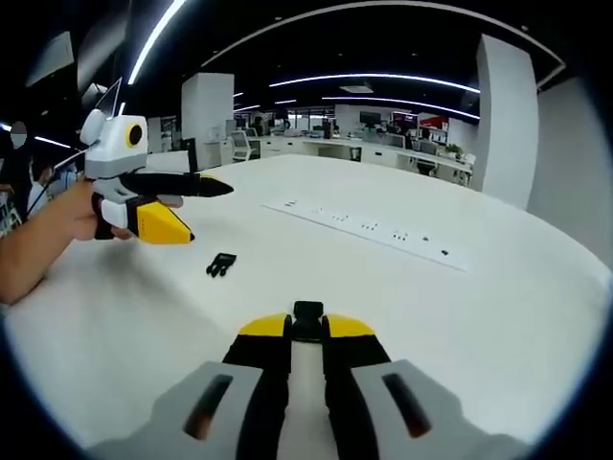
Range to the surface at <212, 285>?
160 mm
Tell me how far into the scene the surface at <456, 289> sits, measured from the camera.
147 mm
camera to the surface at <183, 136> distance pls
4049 mm
